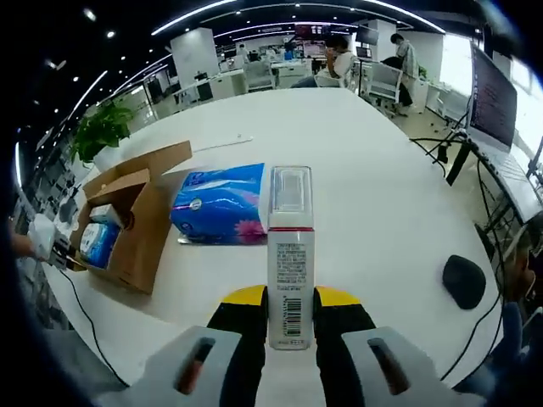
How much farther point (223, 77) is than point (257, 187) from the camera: two hundred six centimetres.
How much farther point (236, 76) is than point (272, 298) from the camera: two hundred twenty-seven centimetres.
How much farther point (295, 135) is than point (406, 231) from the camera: twenty centimetres.
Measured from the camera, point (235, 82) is two hundred forty-one centimetres away.
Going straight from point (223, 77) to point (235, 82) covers twenty-three centimetres.
